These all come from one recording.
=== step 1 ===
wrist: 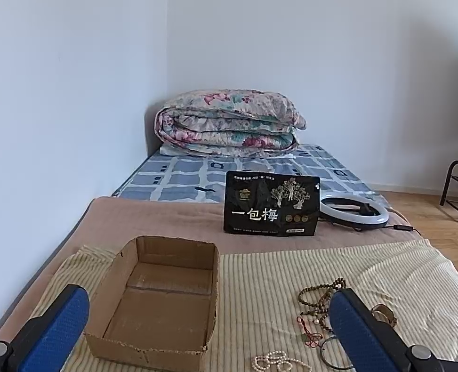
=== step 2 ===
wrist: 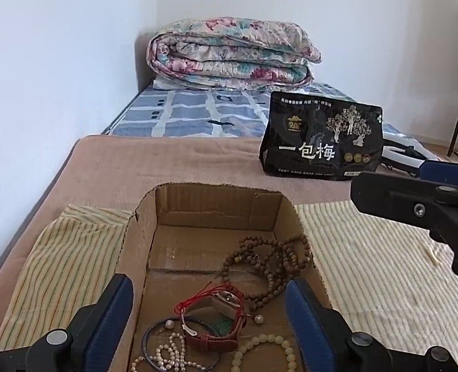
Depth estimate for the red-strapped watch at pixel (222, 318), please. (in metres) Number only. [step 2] 0.254
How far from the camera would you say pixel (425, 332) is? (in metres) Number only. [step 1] 0.383
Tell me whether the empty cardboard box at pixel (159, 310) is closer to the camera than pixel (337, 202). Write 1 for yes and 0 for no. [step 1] 1
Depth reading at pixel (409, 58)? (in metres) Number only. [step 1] 1.690
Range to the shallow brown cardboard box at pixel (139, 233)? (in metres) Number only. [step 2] 0.297
